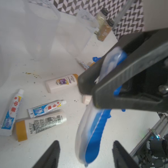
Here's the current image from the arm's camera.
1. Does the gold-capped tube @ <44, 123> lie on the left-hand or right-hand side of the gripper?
left
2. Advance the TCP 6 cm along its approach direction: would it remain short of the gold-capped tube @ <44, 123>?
yep
